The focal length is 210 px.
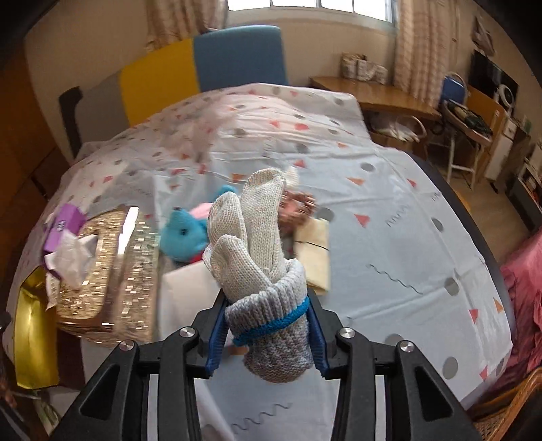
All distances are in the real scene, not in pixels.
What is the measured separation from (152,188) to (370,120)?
917mm

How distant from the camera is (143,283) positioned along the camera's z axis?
0.722 feet

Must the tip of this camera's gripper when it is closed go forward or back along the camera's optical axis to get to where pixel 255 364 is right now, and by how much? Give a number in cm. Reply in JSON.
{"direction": "back", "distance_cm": 4.2}

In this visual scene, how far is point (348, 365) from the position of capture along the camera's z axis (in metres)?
0.060

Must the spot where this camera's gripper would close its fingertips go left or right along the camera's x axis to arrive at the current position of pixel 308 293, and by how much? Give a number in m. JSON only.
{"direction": "right", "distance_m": 0.022}

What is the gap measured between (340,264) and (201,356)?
236 millimetres

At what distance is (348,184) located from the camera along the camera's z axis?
0.356 meters

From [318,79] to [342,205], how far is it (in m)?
0.949

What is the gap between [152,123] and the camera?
71.8 cm

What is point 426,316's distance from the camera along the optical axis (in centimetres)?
19.9

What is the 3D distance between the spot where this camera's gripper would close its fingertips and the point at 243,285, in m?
0.040

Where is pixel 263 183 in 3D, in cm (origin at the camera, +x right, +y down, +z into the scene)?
(-0.2, -3.3, 12.4)

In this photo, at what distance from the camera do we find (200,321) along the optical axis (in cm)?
8.5

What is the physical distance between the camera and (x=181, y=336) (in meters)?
0.073

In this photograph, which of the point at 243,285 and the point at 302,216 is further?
the point at 302,216

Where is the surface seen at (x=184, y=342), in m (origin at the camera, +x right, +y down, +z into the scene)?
(-0.032, 0.041, 0.069)

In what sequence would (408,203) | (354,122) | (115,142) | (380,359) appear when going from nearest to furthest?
(380,359) → (408,203) → (354,122) → (115,142)

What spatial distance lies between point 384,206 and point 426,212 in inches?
3.63

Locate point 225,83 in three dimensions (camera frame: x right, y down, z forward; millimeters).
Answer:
(-172, -643, 689)

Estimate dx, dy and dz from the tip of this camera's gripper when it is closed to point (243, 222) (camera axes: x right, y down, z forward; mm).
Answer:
(-14, -44, -17)

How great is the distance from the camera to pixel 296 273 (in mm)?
99

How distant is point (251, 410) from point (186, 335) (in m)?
0.177

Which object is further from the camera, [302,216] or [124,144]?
[124,144]

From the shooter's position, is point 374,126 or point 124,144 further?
point 374,126

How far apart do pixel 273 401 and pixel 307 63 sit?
1357 millimetres

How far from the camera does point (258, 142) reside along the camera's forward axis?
16.12 inches

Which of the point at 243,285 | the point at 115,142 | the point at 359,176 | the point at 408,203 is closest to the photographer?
the point at 243,285
